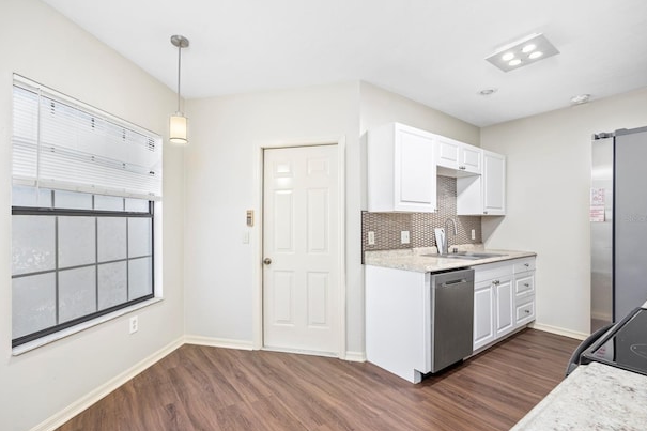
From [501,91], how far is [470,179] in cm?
101

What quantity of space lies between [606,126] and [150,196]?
4.64 meters

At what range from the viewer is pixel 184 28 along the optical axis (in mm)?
2097

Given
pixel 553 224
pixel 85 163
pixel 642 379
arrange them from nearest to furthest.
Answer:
pixel 642 379
pixel 85 163
pixel 553 224

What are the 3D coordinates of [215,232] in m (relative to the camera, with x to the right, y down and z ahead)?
(-1.12, 0.18, 3.12)

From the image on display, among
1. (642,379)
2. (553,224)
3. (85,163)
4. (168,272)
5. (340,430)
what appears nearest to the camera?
(642,379)

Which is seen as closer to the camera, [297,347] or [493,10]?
[493,10]

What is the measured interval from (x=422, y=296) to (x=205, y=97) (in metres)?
2.85

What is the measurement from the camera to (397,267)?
251 centimetres

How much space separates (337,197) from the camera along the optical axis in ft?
9.54

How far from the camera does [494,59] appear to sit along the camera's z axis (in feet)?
8.02

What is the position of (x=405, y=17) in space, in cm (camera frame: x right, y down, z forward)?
(54, -130, 200)

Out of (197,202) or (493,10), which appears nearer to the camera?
(493,10)

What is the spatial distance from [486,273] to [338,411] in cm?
184

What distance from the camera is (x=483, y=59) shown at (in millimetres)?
2479

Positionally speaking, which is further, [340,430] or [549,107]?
[549,107]

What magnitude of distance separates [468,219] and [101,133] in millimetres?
4053

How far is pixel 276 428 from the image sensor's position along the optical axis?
6.07 ft

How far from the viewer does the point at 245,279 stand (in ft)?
9.95

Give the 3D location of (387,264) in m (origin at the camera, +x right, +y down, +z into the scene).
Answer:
(0.55, 0.42, 2.59)

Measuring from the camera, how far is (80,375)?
2.05 m

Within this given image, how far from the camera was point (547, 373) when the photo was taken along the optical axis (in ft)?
8.23

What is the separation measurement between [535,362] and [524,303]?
87cm
